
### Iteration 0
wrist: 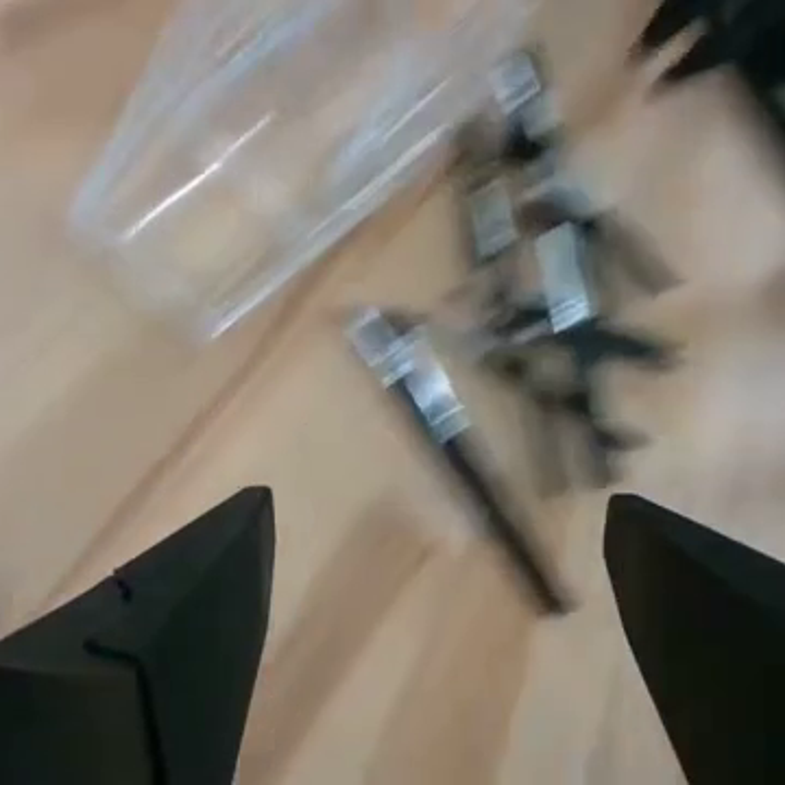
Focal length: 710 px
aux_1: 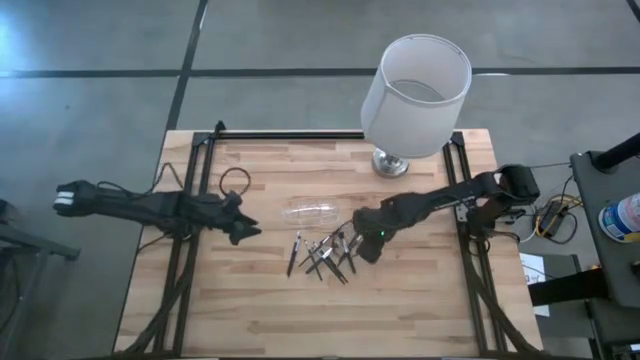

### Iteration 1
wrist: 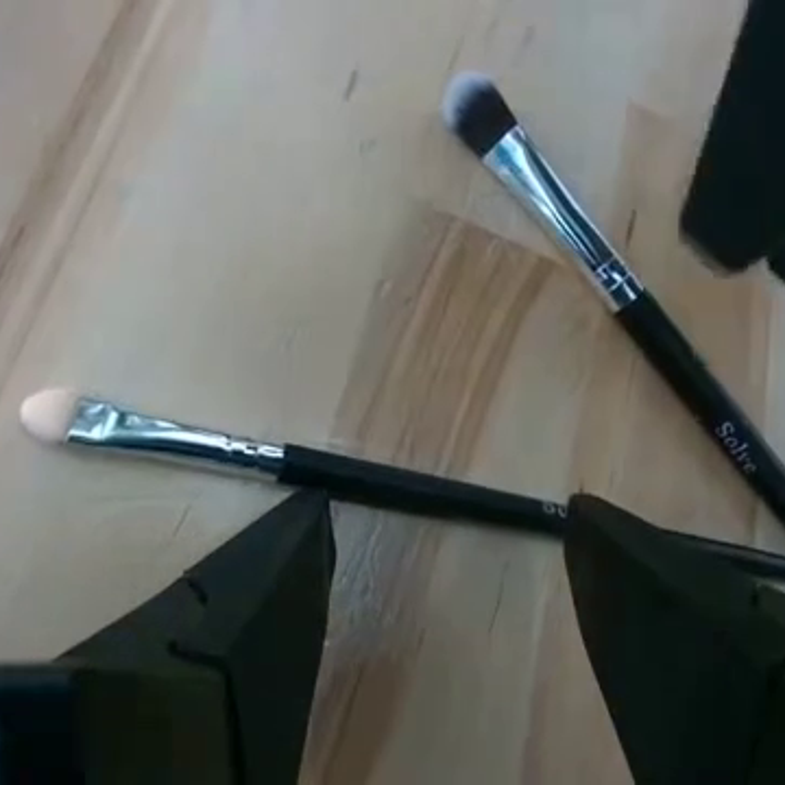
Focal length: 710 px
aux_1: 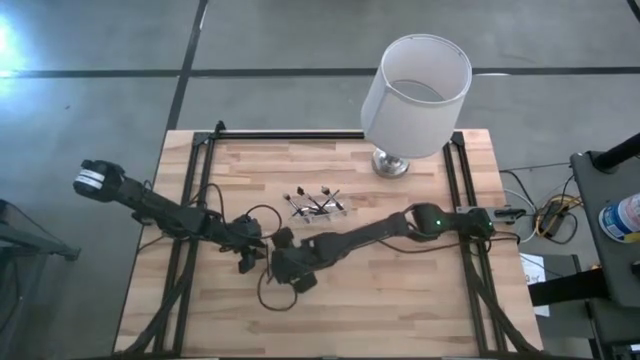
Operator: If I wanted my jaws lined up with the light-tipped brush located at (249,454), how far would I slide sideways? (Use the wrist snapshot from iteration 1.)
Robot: Left by 1.2 in.
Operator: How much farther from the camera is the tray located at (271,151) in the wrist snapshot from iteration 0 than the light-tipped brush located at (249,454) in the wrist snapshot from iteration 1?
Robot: 5.1 in.
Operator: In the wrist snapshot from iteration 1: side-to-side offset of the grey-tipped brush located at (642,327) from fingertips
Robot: Right by 1.4 in.
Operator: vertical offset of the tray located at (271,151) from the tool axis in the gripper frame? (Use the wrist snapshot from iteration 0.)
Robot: Up by 2.1 in.
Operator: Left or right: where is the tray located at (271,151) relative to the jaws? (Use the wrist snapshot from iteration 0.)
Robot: Left.
